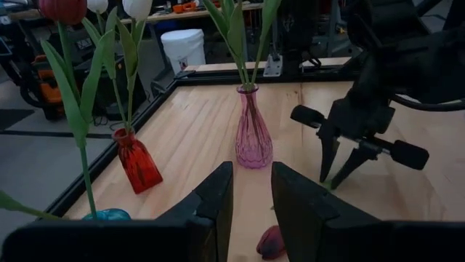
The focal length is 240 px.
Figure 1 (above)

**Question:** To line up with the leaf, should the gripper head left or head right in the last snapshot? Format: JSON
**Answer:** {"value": "left"}

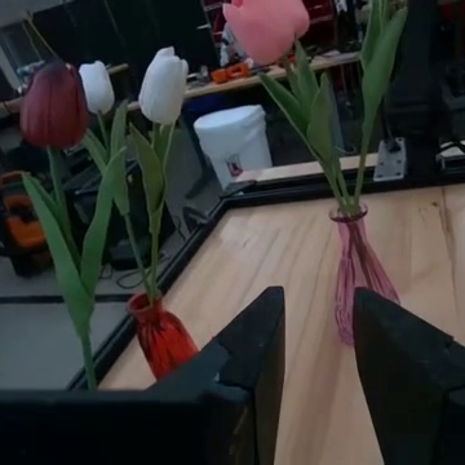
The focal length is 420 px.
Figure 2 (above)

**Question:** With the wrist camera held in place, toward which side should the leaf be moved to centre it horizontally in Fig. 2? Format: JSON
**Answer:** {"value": "right"}

